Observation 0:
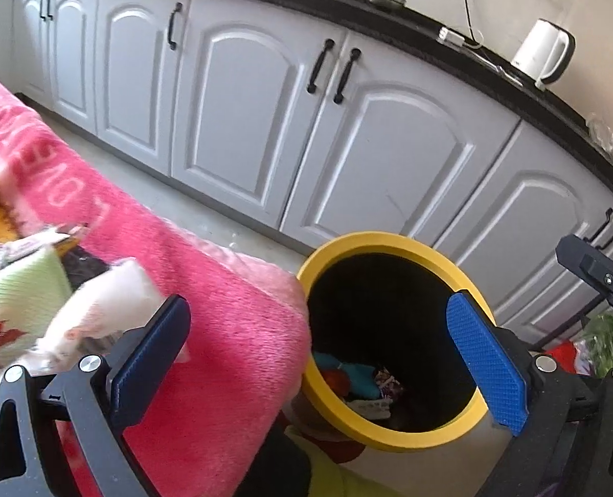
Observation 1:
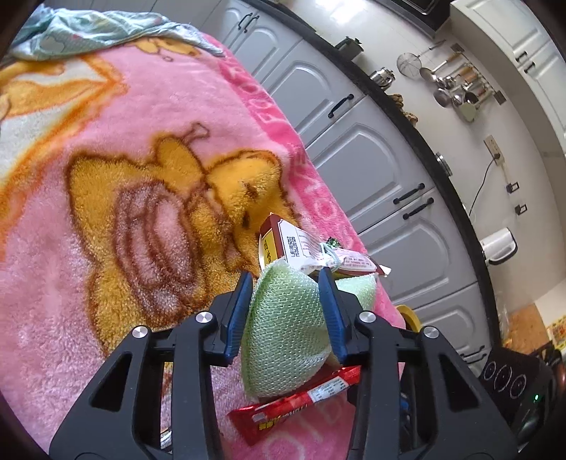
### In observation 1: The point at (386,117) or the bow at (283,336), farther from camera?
point at (386,117)

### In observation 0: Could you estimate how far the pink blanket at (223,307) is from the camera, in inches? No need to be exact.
9

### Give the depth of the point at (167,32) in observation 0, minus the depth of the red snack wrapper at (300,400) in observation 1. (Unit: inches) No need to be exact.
19

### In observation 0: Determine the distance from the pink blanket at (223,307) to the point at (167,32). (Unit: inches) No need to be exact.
29

